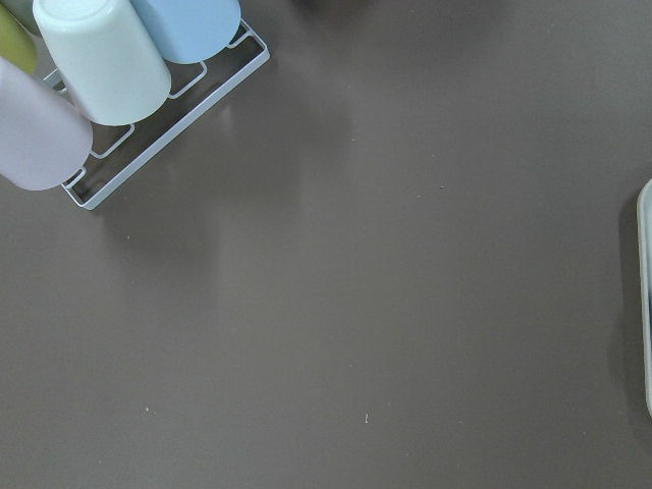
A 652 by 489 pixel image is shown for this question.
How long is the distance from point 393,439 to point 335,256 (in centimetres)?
15.7

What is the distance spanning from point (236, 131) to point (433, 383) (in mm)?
282

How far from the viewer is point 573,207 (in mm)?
403

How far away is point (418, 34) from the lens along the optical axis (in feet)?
1.45

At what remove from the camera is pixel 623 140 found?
0.41 m

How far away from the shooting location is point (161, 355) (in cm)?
41.0

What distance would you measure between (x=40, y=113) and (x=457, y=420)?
0.39 m

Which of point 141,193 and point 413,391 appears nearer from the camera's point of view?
point 413,391

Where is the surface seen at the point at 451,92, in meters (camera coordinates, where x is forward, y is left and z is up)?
(0.428, -0.113, 0.140)

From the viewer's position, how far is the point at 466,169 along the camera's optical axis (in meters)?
0.41

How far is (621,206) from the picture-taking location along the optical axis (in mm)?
399

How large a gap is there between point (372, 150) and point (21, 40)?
0.30m

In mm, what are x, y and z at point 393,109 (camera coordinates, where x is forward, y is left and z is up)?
(430, -61, 125)

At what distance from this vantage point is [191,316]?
0.41 m

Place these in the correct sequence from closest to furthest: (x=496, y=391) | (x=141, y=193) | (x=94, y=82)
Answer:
(x=94, y=82) → (x=496, y=391) → (x=141, y=193)

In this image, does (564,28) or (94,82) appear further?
(564,28)

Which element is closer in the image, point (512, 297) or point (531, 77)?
point (512, 297)

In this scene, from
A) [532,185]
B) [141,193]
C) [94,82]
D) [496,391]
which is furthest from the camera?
[141,193]

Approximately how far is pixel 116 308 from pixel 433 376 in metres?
0.28

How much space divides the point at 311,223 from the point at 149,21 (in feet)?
0.65

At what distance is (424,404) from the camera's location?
385mm

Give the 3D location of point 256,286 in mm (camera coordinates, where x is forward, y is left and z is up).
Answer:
(413, 61, -34)

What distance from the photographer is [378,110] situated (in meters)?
0.43
